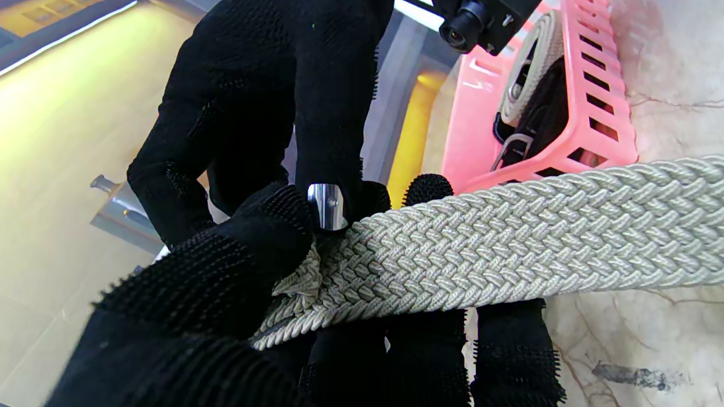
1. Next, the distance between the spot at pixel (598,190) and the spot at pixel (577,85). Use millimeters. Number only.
183
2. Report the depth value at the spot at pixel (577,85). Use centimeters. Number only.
24.5
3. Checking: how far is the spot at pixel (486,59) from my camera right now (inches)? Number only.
17.0
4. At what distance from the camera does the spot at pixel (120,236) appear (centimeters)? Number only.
41.6
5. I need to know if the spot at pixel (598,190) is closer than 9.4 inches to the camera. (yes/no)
yes
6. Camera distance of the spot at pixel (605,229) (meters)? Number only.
0.096
